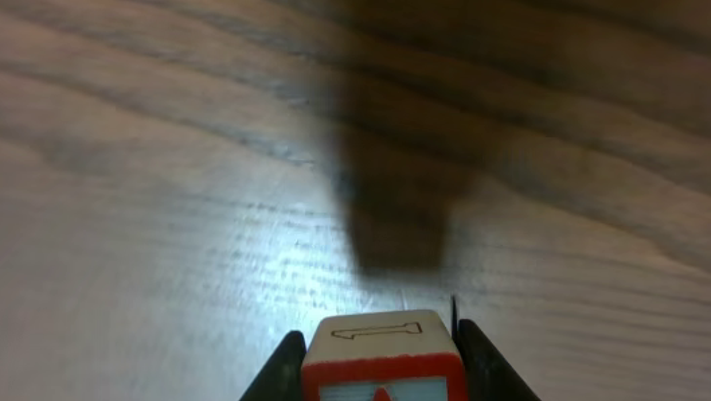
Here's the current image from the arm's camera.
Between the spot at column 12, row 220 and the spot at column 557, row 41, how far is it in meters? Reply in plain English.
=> The spot at column 557, row 41 and the spot at column 12, row 220 sit about 0.157 metres from each other.
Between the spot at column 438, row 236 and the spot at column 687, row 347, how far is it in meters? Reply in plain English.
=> The spot at column 687, row 347 and the spot at column 438, row 236 sit about 0.087 metres from each other.
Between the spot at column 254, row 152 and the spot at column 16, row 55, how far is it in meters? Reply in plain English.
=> The spot at column 16, row 55 and the spot at column 254, row 152 sit about 0.064 metres from each other.
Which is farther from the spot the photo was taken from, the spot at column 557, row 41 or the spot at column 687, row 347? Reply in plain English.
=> In this photo, of the spot at column 557, row 41 and the spot at column 687, row 347, the more distant one is the spot at column 687, row 347.
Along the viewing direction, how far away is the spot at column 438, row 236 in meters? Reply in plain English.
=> The distance between the camera and the spot at column 438, row 236 comes out to 0.122 metres.
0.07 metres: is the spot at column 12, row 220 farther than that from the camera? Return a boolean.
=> True
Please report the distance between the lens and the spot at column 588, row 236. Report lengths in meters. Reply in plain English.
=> The photo places the spot at column 588, row 236 at a depth of 0.119 metres.
